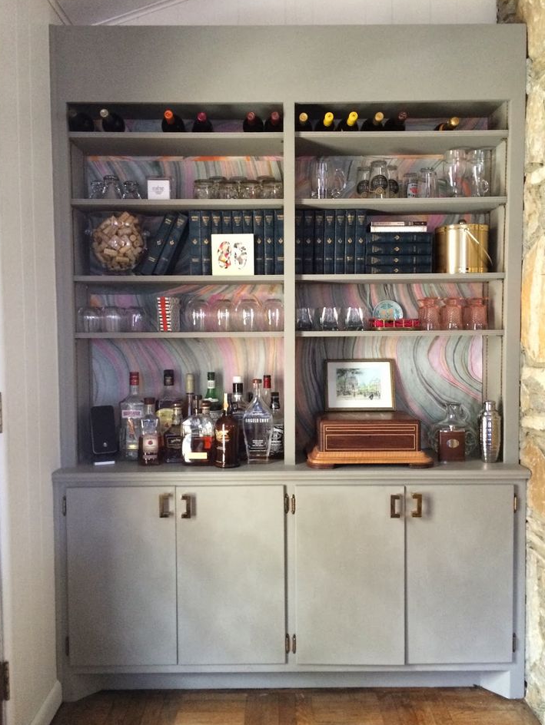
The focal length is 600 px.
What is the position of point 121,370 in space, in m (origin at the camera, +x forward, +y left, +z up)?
(2.71, 0.69, -0.04)

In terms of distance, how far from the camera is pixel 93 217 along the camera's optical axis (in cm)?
266

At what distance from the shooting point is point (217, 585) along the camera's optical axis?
231 cm

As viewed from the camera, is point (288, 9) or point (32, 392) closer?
point (32, 392)

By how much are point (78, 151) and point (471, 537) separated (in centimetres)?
226

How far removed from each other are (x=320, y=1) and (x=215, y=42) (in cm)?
65

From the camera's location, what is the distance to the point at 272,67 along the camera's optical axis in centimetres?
234

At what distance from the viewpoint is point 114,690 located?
95.3 inches

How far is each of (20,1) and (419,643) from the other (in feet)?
9.09

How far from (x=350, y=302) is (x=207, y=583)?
4.44 feet

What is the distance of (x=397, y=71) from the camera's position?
235 cm

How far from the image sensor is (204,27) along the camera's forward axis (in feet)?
7.67

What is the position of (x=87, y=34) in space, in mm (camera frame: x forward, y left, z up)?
(2324, 720, 1277)

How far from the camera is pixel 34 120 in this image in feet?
7.13

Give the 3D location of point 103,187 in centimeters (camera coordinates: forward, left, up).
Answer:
(250, 71, 74)

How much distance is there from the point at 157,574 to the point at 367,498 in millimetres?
869

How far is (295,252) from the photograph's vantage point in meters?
2.45

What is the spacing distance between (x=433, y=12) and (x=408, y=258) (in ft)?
3.78

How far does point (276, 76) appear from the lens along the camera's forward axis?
2343mm
